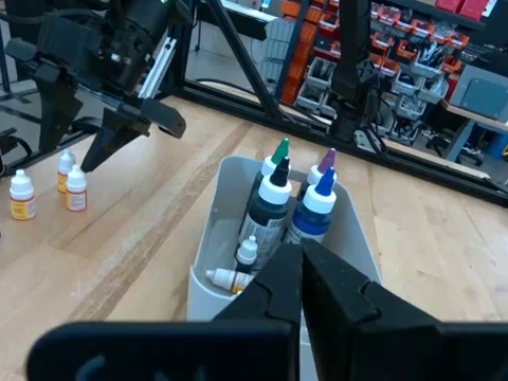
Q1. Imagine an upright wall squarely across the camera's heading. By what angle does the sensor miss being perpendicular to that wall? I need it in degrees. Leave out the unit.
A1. 58

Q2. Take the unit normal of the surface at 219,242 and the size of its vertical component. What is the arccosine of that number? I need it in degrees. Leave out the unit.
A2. 1

